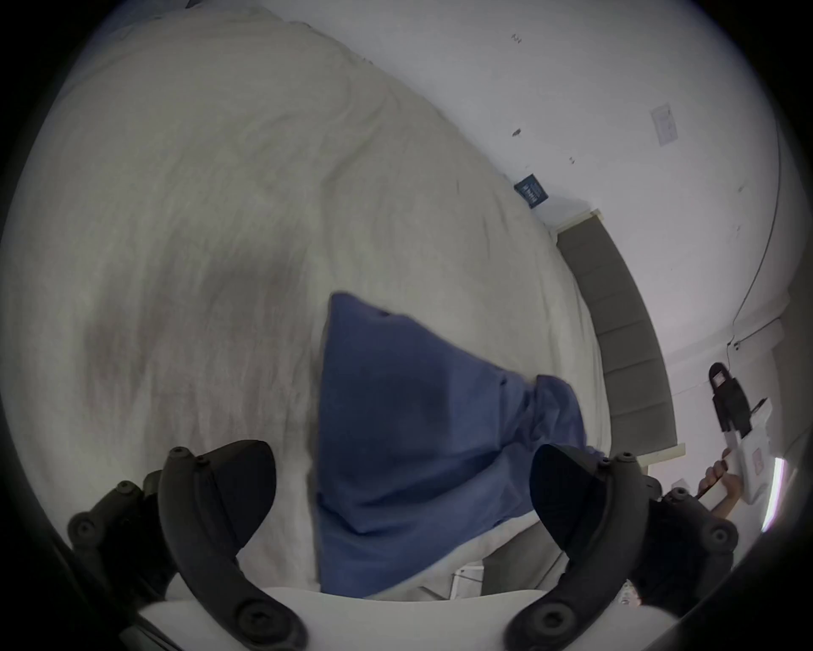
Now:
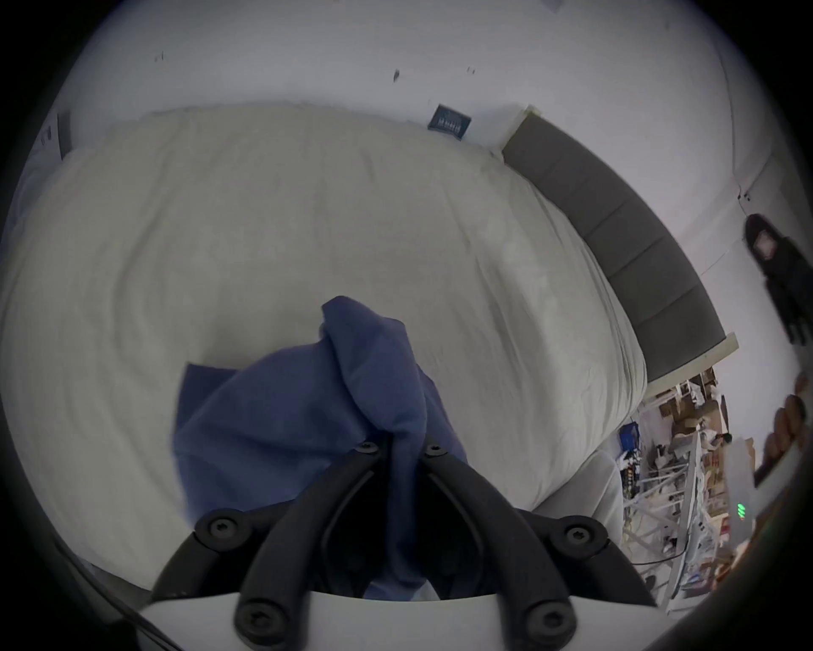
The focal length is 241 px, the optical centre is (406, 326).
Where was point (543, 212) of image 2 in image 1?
[577, 303]
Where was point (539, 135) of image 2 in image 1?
[595, 238]
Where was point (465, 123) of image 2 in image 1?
[541, 199]
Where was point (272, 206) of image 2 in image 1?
[464, 215]
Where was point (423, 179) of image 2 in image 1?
[527, 246]
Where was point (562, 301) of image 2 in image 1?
[578, 379]
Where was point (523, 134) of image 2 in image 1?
[581, 231]
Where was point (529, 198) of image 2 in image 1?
[570, 287]
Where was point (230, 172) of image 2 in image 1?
[425, 151]
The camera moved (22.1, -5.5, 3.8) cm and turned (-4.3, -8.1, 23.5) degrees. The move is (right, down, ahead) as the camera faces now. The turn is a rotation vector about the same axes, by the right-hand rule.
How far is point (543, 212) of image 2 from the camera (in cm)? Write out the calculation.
Same point in image 1: (577, 303)
Lens distortion: too large to triangulate
Estimated depth ~ 62.4 cm
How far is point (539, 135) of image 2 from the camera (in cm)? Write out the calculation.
Same point in image 1: (595, 238)
Lens distortion: too large to triangulate
Estimated depth ~ 69.1 cm
